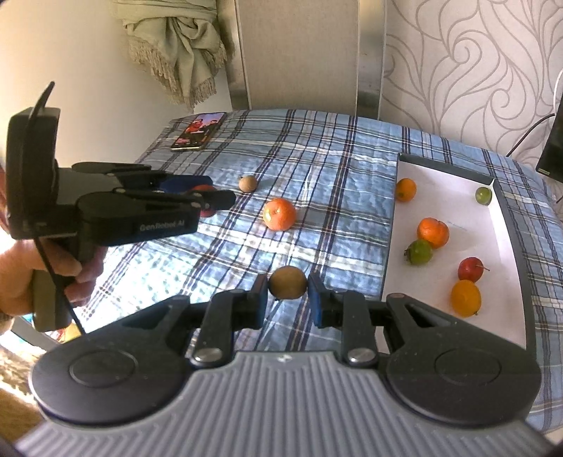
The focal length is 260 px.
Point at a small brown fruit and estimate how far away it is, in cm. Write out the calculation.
Pixel: (288, 281)
Opposite edges: (287, 265), (287, 299)
Apparent size = 299 - 265 = 34 px
Physical size ≈ 1.8 cm
Depth = focal length × physical size / apparent size = 260 × 1.8 / 34 = 13.8 cm
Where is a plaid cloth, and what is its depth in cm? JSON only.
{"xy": [331, 164], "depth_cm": 41.2}
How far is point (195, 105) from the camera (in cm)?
68.4
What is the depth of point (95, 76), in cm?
38.8
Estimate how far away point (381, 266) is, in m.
0.269
